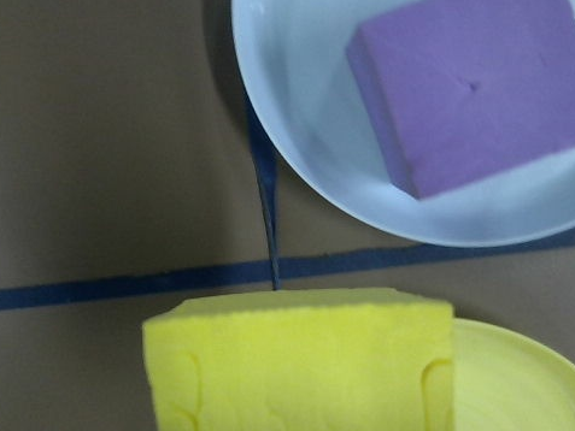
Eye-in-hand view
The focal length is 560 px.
Of the plate near (541, 402) and the yellow foam block near (300, 409), the more remote from the camera is the plate.
The camera sees point (504, 265) at a depth of 24.7 centimetres.
In this image, the depth of point (320, 189) is roughly 22.7 centimetres.
Point (15, 214) is at a depth of 24.8 centimetres.
Relative to the camera, point (509, 193) sits at a depth of 23.9 centimetres.
The image puts point (31, 272) at a depth of 25.2 centimetres.
